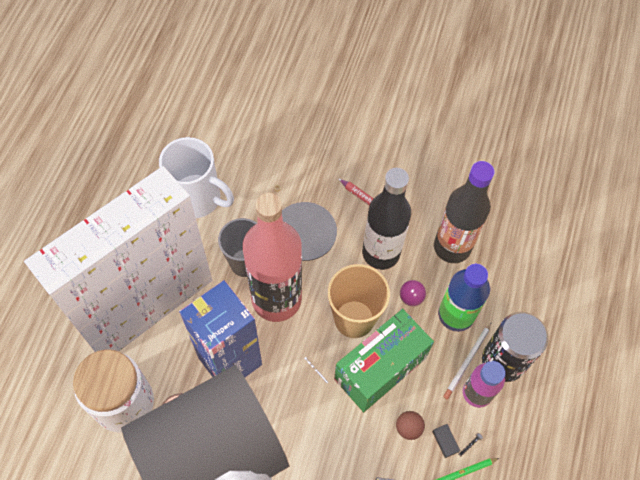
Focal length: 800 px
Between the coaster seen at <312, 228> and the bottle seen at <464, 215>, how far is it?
It comes to 258 millimeters.
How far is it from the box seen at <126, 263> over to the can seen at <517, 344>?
513 millimeters or so.
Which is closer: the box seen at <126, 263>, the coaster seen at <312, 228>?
The box is closer.
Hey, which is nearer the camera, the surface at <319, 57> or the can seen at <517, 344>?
The closer one is the can seen at <517, 344>.
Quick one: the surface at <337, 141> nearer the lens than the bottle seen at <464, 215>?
no
